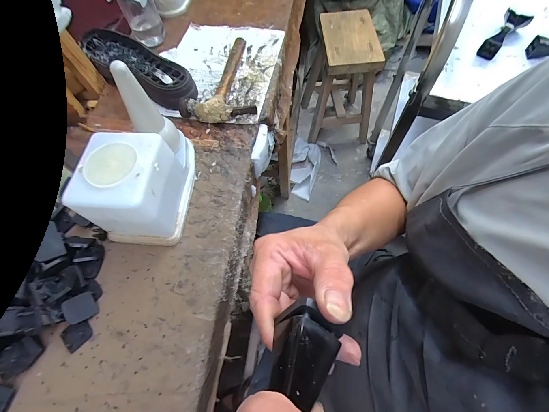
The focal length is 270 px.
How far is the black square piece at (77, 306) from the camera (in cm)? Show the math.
Endpoints: (64, 316), (96, 301)
Real size ≈ 4.7 cm
Apparent size = √((96 - 64)² + (316 - 301)²) = 35 px
Depth = focal length × real size / apparent size = 270 × 4.7 / 35 = 36.3 cm
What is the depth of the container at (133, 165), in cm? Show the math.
Endpoints: (125, 64), (72, 211)
Real size ≈ 22.2 cm
Apparent size = √((125 - 72)² + (211 - 64)²) = 156 px
Depth = focal length × real size / apparent size = 270 × 22.2 / 156 = 38.4 cm
